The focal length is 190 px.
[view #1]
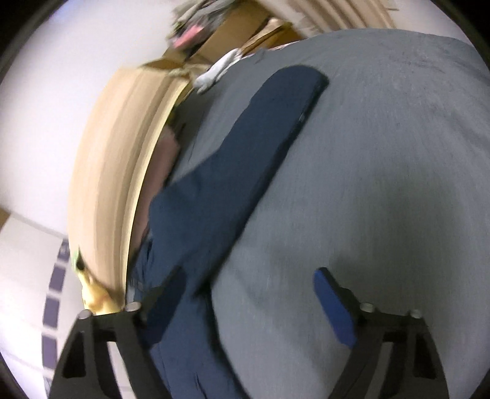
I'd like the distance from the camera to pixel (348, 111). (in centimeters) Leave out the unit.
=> 15.2
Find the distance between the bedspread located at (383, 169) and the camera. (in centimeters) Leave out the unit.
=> 11.6
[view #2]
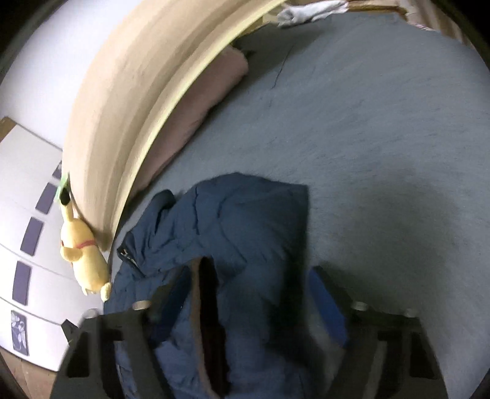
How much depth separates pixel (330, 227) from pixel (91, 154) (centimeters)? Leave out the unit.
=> 20.2
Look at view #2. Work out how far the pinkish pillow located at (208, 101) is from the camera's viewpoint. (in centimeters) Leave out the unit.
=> 36.1
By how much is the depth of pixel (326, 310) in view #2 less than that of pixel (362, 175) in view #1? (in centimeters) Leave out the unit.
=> 5.0
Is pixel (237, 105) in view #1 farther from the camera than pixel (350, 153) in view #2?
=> yes
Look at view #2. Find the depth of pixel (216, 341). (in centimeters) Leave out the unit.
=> 9.5
